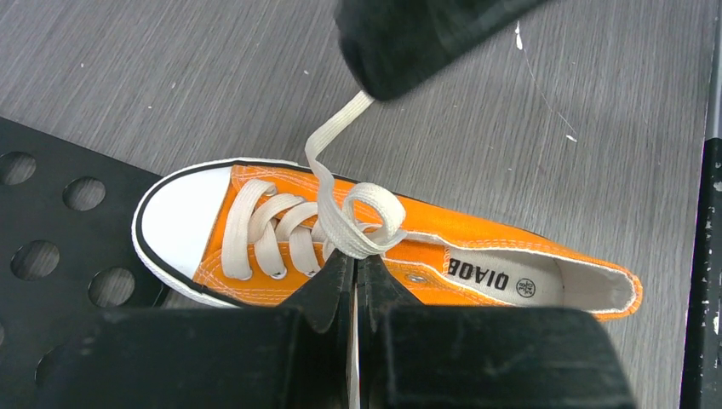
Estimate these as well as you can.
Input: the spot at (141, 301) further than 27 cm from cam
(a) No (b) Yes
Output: a
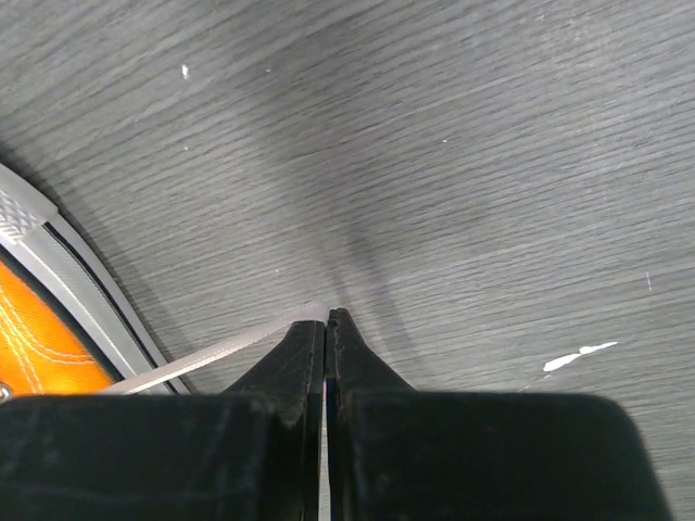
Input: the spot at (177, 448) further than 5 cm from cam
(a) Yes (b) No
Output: b
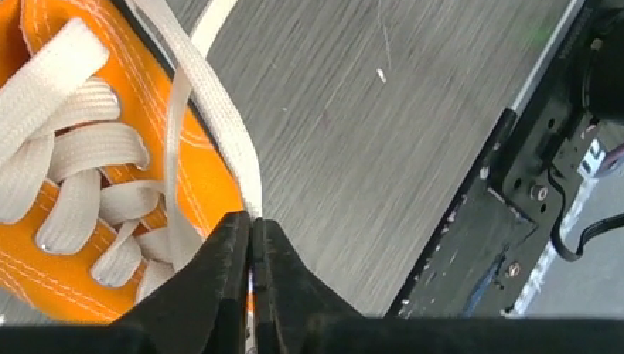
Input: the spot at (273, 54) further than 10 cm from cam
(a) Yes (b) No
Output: a
